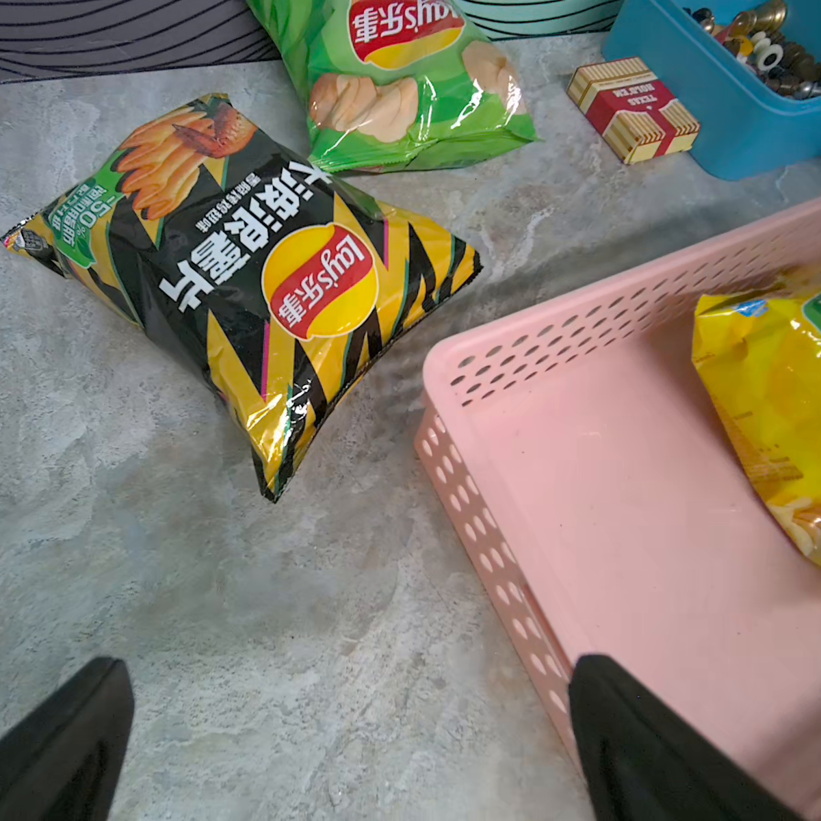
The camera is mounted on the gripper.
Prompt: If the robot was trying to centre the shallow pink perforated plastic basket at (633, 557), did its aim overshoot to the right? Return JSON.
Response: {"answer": "no"}

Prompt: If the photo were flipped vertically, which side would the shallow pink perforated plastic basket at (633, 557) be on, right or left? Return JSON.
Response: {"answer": "right"}

